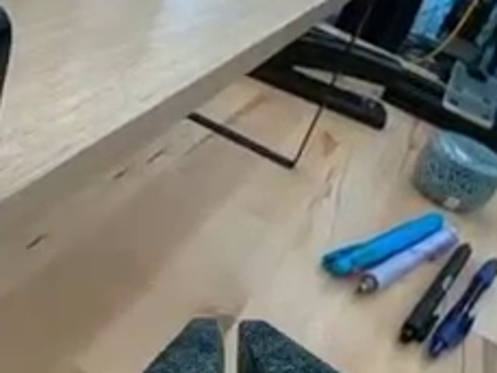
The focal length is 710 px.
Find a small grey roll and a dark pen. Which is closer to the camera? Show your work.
Small grey roll: pixel (461, 170), depth ≈ 51.2 cm
Dark pen: pixel (417, 324), depth ≈ 37.2 cm
Compare the depths: 37.2 < 51.2
Closer to the camera: dark pen
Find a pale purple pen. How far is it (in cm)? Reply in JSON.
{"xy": [441, 241], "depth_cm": 45.5}
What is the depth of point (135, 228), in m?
0.375
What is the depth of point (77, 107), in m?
0.171
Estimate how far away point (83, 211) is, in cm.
37.3
